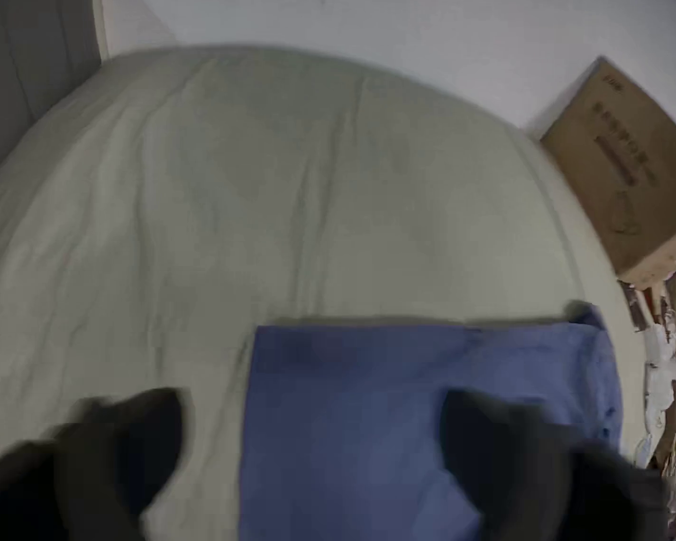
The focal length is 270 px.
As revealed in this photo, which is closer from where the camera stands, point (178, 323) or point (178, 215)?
point (178, 323)

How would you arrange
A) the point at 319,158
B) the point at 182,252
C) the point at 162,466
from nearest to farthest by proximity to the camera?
the point at 162,466, the point at 182,252, the point at 319,158

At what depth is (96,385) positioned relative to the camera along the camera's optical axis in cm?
13.6

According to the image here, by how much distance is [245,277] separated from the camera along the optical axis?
0.216 meters

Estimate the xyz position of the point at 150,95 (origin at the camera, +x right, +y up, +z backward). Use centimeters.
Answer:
(-30.6, 30.0, -31.5)

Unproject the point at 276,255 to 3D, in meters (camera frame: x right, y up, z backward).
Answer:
(-0.054, 0.013, -0.234)

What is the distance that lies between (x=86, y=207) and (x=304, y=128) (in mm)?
297

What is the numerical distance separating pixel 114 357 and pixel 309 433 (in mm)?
160

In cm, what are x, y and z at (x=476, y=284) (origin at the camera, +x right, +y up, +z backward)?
(16.1, -1.6, -28.8)

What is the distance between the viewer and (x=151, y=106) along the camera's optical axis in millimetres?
300

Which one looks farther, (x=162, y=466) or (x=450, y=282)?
(x=450, y=282)

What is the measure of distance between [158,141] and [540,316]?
0.555 m

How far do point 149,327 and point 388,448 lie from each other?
0.685 ft

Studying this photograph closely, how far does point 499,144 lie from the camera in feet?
1.841

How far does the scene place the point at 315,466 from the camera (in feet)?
0.521

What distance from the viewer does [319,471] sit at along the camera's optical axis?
15.7cm

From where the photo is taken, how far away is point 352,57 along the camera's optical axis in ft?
1.911

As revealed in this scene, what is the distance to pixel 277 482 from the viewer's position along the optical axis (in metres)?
0.146

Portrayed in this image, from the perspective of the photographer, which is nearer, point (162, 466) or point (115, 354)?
point (162, 466)

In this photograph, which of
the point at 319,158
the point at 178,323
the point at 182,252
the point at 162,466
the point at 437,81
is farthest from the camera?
the point at 437,81

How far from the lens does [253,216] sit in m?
0.248

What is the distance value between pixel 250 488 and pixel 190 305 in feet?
0.480

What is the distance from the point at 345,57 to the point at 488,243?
2.006ft
